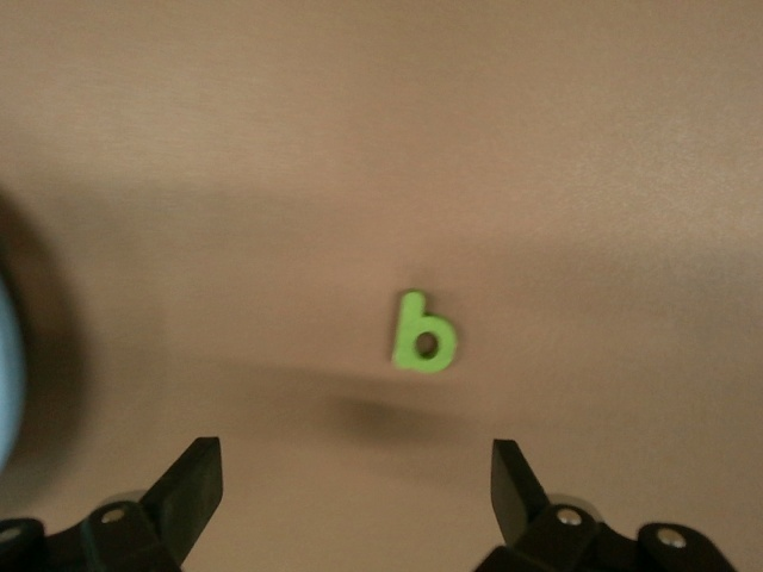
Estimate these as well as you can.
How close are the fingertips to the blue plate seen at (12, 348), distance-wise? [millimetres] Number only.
145
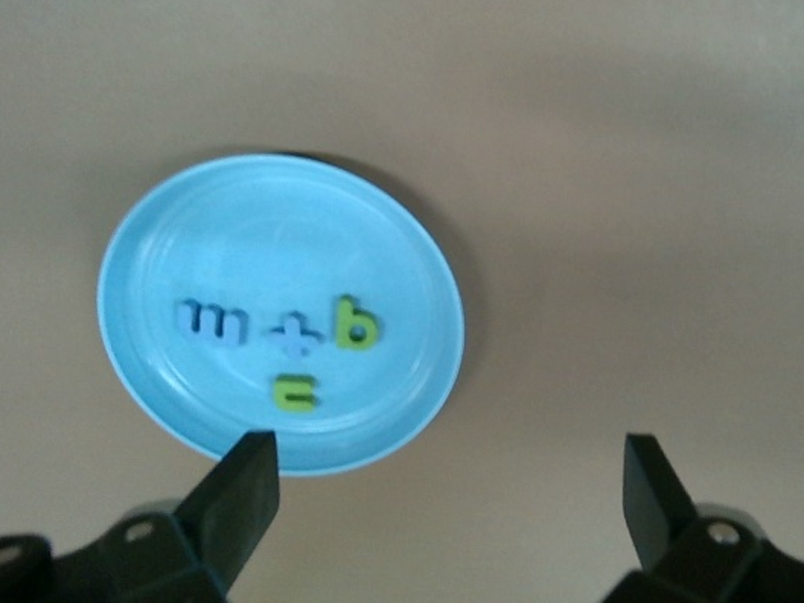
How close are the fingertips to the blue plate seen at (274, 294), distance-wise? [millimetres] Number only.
214
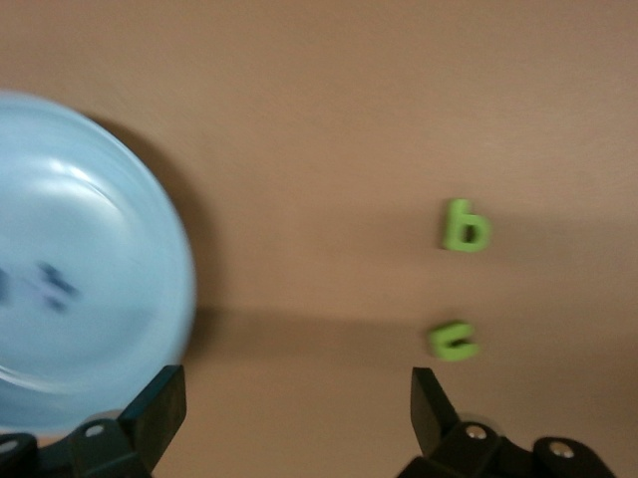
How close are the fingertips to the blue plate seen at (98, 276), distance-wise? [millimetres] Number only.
156
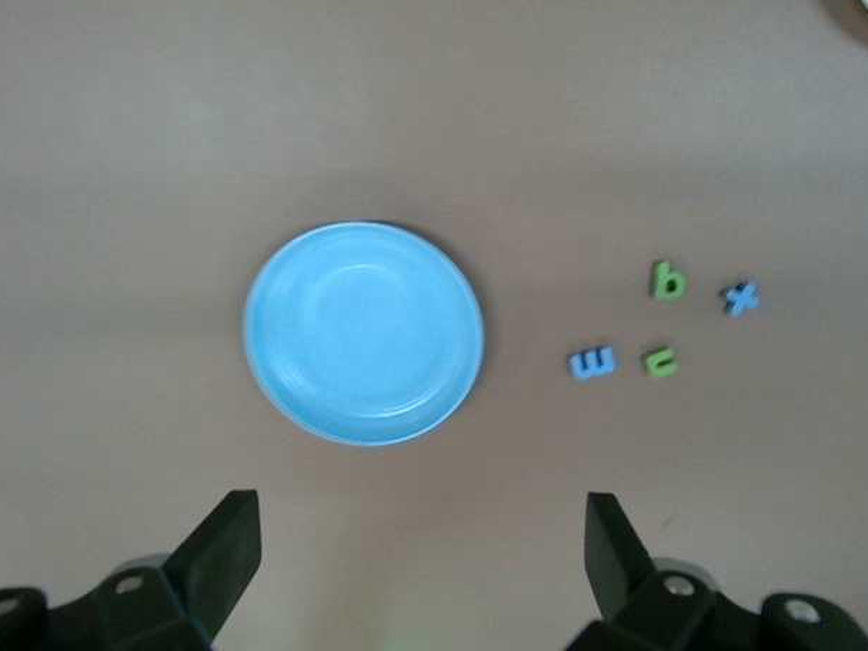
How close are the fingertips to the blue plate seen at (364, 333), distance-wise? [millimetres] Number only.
333
